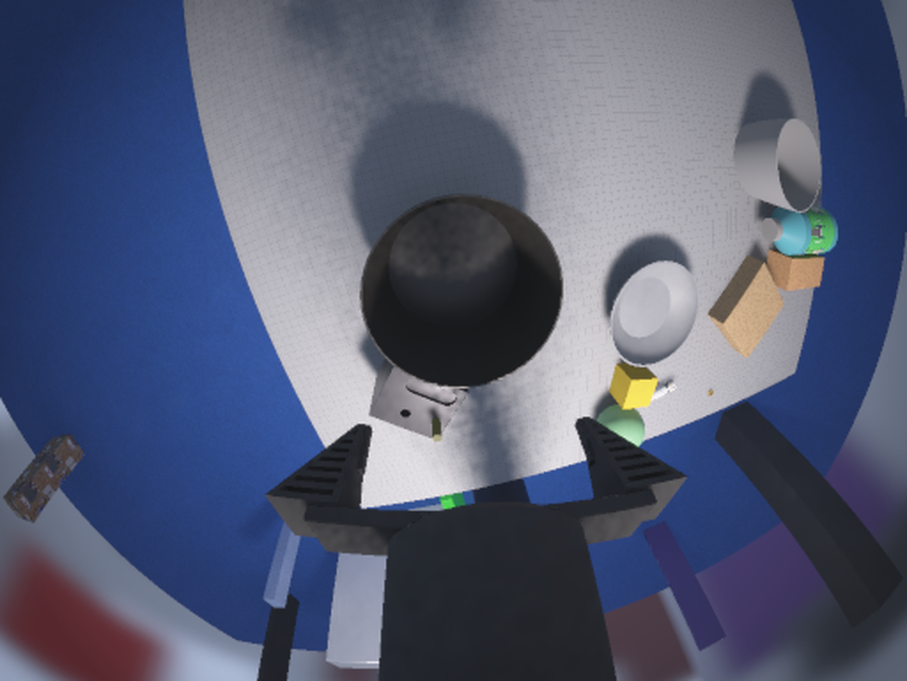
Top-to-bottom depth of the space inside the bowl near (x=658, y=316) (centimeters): 2.5 cm
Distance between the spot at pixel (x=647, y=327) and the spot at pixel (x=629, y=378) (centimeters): 6.5 cm
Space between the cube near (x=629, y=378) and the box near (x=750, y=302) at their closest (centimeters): 11.5 cm
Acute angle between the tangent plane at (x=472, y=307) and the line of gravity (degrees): 90°
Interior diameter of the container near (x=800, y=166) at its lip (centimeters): 10.8 cm
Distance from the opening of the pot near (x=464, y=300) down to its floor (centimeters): 9.3 cm
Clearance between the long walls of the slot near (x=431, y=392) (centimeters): 1.6 cm
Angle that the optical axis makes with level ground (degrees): 64°
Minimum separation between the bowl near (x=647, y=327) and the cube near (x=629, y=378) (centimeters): 1.3 cm
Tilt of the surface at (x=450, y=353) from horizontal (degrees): 83°
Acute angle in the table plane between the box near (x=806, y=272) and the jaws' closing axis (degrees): 7°
